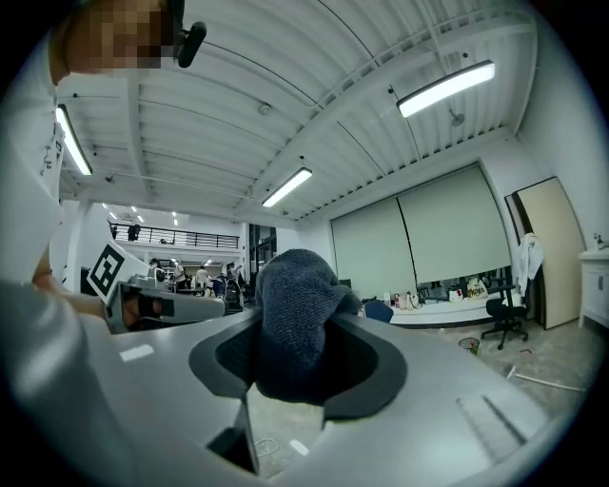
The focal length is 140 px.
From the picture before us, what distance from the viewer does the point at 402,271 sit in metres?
2.50

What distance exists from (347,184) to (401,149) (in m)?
1.22

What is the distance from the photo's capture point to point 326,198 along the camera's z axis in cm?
338.1

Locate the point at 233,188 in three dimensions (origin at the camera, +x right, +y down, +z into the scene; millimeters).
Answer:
(-1336, -1044, 2610)

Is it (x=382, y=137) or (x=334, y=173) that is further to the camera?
(x=334, y=173)

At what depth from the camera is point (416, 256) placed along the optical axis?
229.3 centimetres

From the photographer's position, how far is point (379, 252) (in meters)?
2.90

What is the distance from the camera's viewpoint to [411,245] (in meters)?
2.38

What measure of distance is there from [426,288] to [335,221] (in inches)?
104.56

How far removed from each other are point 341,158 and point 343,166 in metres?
0.23

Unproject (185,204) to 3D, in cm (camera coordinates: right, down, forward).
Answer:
(-256.6, -80.8, 263.5)

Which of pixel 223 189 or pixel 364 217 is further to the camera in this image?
pixel 364 217

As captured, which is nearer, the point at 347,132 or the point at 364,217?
the point at 347,132

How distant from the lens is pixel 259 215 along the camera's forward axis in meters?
3.81

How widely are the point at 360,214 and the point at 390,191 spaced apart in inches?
35.83

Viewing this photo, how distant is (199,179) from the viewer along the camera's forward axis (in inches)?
84.11

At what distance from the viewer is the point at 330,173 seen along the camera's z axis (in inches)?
97.35

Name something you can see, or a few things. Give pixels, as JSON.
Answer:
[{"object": "cloth", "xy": [294, 314]}]
